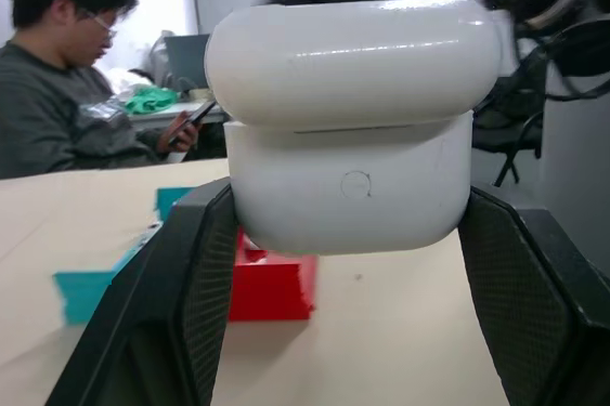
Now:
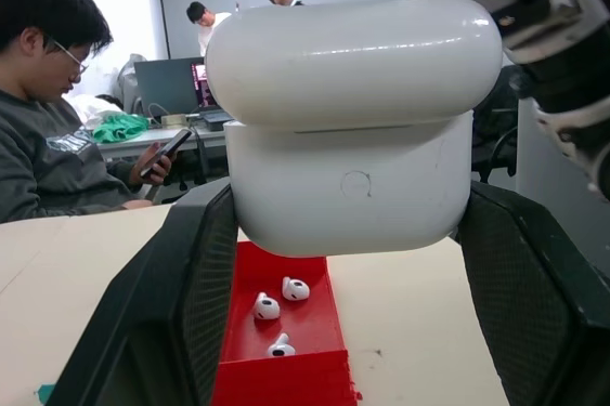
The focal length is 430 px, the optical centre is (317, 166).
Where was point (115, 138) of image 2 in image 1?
[145, 109]
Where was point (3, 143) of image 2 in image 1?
[42, 107]
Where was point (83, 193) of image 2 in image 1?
[114, 157]
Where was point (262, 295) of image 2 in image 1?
hidden
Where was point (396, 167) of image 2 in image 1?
moved
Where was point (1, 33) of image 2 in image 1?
[40, 4]
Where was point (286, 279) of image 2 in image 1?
hidden
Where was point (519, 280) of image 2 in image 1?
on the gripper
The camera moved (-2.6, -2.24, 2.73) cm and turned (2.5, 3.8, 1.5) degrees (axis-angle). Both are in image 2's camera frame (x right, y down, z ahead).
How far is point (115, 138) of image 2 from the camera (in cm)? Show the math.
Match in image 1: (145, 109)
Lens distortion: small
With the camera's turn undone = (145, 109) rotated by (-2.5, -3.8, -1.5) degrees = (111, 132)
Parallax in y = 132 - 138 = -6 px, too small to triangulate
Estimated depth ≈ 131.1 cm
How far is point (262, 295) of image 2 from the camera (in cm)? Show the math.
Match in image 1: hidden, so can't triangulate
Estimated depth ≈ 31.1 cm
